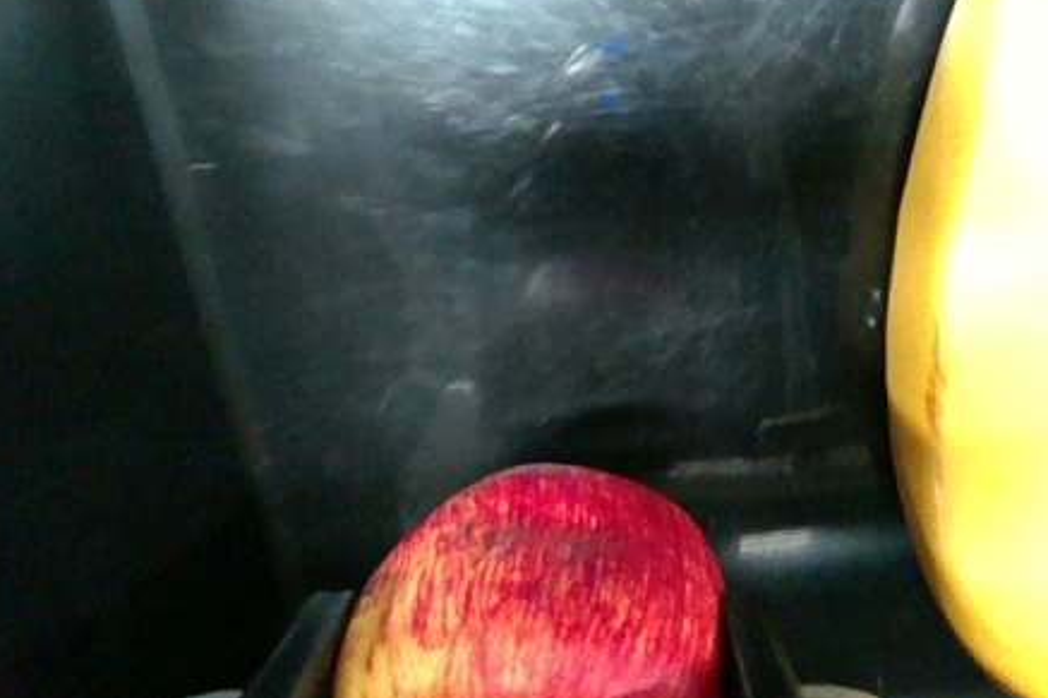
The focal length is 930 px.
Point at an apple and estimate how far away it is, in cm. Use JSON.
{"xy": [528, 675], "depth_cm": 12.7}
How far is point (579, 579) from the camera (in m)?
0.136
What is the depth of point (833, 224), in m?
0.202
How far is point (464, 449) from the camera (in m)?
0.222
